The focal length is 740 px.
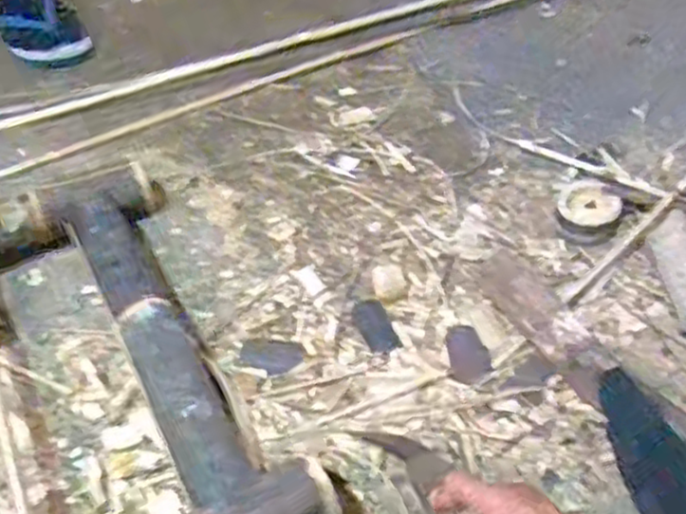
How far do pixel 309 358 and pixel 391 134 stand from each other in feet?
1.173

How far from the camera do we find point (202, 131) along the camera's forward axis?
1.034m

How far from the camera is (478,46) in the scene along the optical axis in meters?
1.083

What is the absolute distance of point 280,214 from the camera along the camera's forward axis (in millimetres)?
907

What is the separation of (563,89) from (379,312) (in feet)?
1.449

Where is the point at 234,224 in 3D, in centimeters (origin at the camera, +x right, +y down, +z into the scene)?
(-13.0, -4.0, 89.6)

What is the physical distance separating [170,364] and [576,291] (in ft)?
1.454

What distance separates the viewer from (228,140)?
1.009 m

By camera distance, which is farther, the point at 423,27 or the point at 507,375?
the point at 423,27

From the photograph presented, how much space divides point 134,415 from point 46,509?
0.114 metres

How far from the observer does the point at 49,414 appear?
750 millimetres

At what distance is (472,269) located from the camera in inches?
32.29

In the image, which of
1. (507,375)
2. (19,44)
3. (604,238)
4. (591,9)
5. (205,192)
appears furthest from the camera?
(19,44)

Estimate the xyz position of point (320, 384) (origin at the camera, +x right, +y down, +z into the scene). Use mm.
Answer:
(-23, 130, 754)

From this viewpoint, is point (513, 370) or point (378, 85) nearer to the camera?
point (513, 370)

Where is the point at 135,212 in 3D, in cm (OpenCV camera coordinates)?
(-24.4, -5.2, 87.4)

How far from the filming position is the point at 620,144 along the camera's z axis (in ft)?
2.985

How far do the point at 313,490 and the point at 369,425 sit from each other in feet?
0.404

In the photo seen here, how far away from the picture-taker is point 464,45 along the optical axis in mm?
1094

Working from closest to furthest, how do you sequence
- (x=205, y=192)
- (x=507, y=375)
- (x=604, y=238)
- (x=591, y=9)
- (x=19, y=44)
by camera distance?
(x=507, y=375)
(x=604, y=238)
(x=205, y=192)
(x=591, y=9)
(x=19, y=44)

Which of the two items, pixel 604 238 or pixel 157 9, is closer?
pixel 604 238

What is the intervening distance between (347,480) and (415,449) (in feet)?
0.231

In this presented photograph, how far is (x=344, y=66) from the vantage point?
3.563 feet
